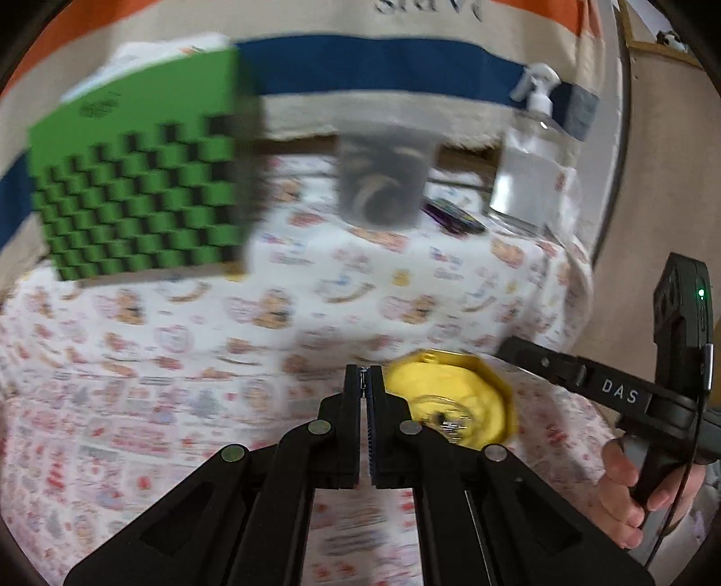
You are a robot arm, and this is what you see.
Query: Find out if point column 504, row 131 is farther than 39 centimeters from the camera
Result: No
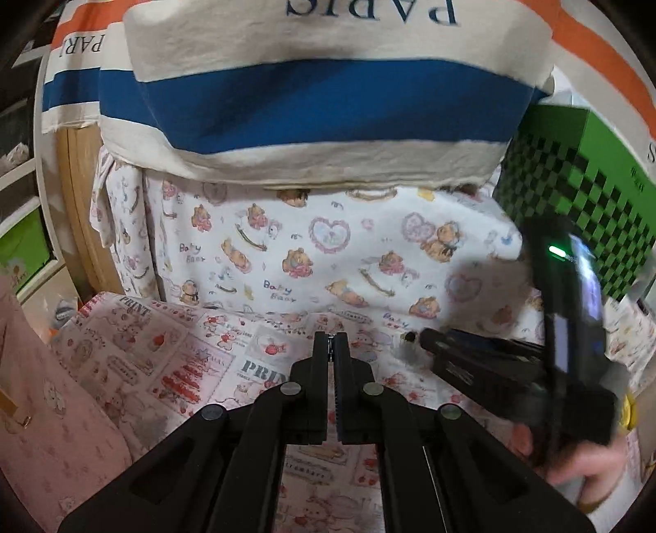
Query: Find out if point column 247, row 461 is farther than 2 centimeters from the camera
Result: Yes
